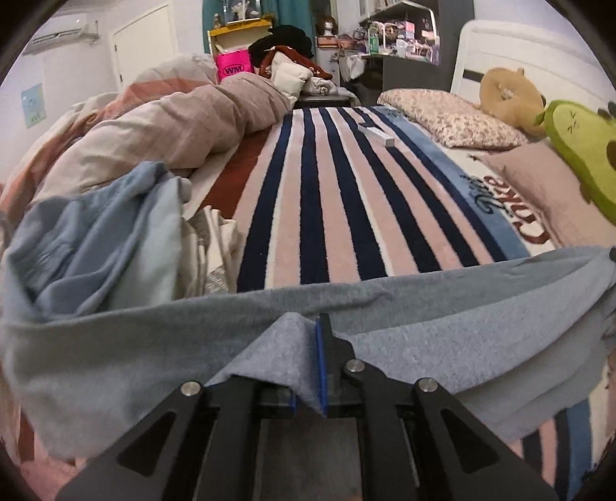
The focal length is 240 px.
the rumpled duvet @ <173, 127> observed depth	35.0 centimeters
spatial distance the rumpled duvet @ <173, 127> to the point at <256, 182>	20.7 centimeters
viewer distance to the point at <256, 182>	42.6 centimeters
